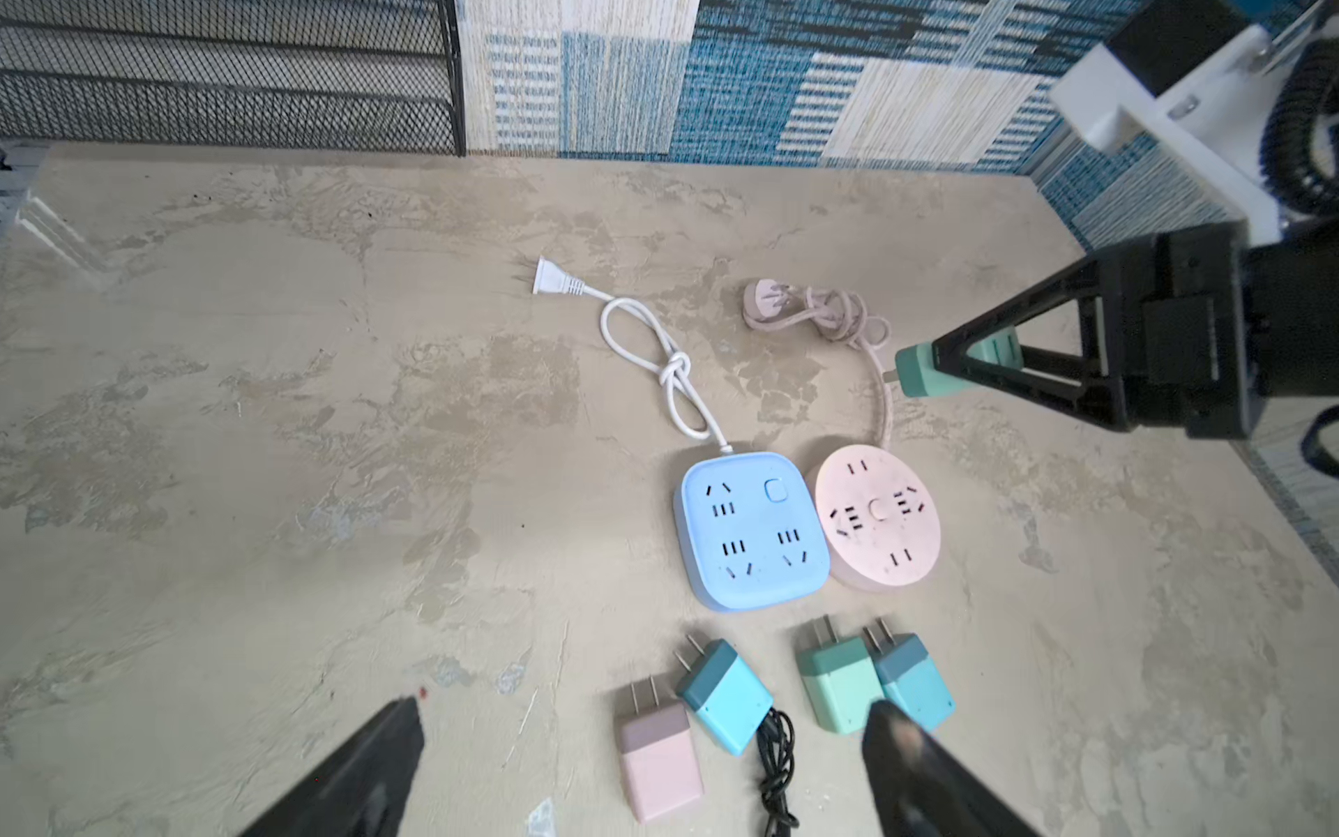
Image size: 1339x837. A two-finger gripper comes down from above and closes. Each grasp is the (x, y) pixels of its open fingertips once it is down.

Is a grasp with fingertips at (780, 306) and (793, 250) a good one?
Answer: No

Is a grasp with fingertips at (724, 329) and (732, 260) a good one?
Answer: No

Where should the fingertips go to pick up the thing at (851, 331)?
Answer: [[814, 284], [819, 349]]

